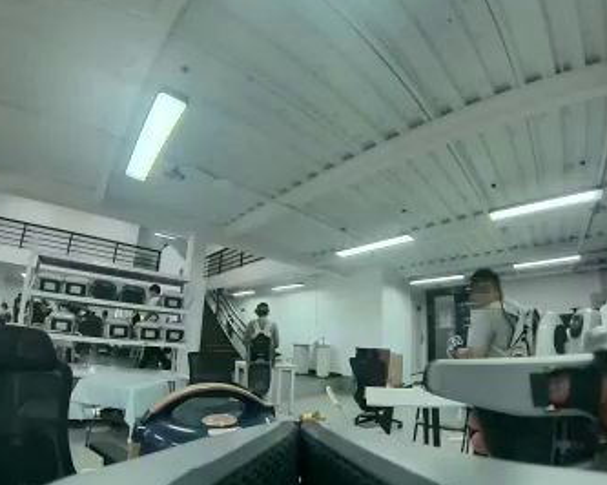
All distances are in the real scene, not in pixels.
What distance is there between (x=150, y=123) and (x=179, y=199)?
1.90 metres

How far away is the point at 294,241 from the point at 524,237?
399.4cm

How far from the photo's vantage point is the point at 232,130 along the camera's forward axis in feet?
7.61

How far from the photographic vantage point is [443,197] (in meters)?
3.19

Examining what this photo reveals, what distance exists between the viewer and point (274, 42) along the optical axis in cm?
155.8

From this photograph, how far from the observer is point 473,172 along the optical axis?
2659 millimetres

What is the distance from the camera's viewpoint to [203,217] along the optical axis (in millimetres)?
3995

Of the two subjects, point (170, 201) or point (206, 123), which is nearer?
point (206, 123)

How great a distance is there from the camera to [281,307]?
6.26m

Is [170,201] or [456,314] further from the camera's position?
[456,314]

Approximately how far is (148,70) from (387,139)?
1898 mm

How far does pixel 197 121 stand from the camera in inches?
86.09

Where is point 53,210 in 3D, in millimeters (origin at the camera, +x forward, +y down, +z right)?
(6053, -1146, -6794)

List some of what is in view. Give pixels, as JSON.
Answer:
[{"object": "cooker", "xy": [195, 414]}]

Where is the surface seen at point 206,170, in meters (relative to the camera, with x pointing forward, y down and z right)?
(2.862, -0.788, -1.019)

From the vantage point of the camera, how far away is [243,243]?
14.870 feet

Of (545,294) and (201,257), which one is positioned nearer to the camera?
(201,257)

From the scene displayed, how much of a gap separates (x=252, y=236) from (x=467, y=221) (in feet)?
11.05
